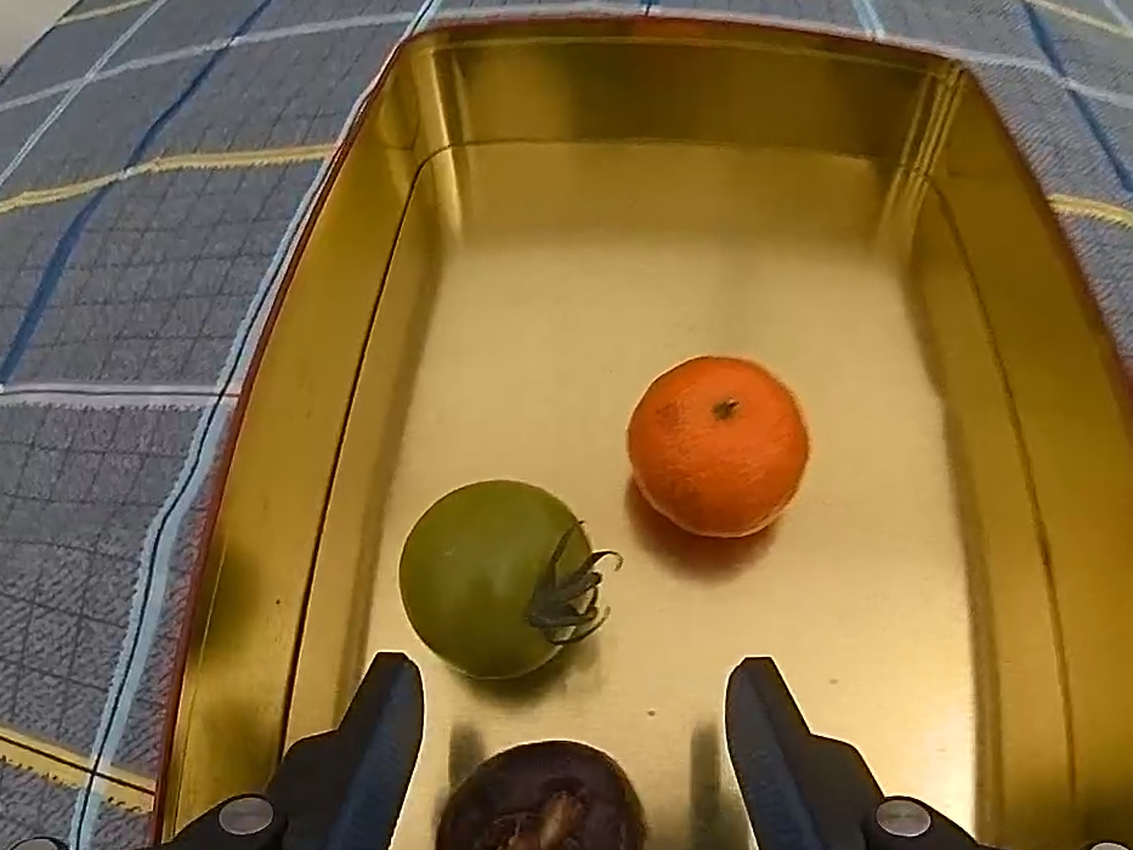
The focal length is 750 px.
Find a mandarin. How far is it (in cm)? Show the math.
Location: (717, 446)
Endpoints: (627, 448), (810, 448)
Apparent span = 810 - 627 = 183 px
True span ≈ 3.8 cm
Depth = focal length · true span / apparent span = 750 · 3.8 / 183 = 15.6 cm
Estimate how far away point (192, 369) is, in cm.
19.8
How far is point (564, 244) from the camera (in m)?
0.21
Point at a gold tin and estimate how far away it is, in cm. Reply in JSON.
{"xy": [1115, 506], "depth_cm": 12.6}
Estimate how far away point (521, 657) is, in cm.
13.3
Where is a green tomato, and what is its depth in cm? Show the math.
Location: (496, 579)
Endpoints: (431, 650), (571, 510)
Apparent span = √((571 - 431)² + (650 - 510)²) = 198 px
True span ≈ 3.6 cm
Depth = focal length · true span / apparent span = 750 · 3.6 / 198 = 13.6 cm
